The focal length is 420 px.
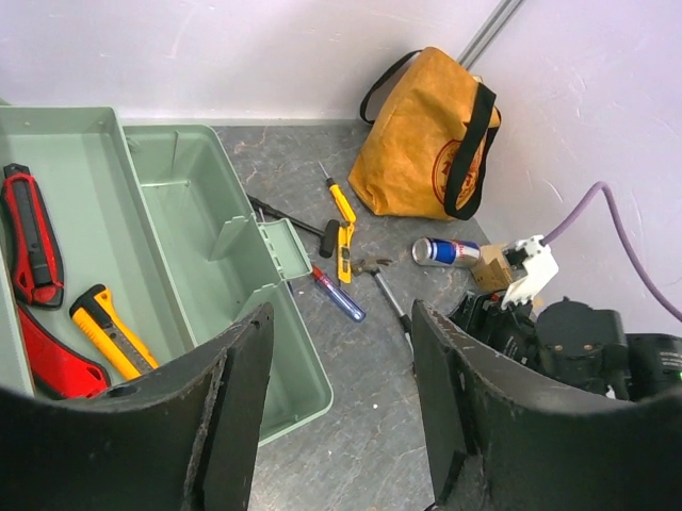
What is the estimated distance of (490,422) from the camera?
6.8cm

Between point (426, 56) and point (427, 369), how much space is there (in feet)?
2.407

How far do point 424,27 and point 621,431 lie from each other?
3.030 ft

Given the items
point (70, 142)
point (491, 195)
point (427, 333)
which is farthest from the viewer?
point (491, 195)

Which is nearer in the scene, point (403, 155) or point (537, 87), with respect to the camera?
point (403, 155)

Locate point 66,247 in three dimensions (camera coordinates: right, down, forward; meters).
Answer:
(-0.278, -0.009, 0.410)

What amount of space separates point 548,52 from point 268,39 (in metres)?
0.545

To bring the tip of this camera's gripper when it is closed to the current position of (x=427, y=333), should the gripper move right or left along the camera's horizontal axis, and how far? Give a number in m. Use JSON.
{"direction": "right", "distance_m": 0.025}

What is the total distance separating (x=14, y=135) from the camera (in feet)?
1.450

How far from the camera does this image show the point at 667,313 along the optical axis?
2.406 ft

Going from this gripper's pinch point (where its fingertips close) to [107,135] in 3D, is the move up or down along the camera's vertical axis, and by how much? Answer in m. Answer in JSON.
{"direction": "up", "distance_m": 0.162}

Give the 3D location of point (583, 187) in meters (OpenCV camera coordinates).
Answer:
(0.462, -0.134, 0.810)

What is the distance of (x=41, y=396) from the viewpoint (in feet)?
1.108

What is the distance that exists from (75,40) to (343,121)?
51.8 cm

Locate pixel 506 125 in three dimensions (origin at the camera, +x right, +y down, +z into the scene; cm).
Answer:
(35.1, -29.0, 91.5)

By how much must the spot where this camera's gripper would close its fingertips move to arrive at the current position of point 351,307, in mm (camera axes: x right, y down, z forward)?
(8, 62, 523)

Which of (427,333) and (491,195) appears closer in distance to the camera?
(427,333)

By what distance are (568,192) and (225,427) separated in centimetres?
89.5

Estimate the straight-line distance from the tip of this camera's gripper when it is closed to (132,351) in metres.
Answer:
0.307

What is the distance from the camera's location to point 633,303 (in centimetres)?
77.4

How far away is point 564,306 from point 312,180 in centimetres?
52.8

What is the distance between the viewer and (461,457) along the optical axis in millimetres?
84

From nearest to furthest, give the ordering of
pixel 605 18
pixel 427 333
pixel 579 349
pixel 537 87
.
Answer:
1. pixel 427 333
2. pixel 579 349
3. pixel 605 18
4. pixel 537 87

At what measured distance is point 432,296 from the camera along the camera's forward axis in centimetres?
78.0

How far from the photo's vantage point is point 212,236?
2.071 feet

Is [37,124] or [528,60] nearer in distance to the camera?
[37,124]

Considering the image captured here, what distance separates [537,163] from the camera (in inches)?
34.41
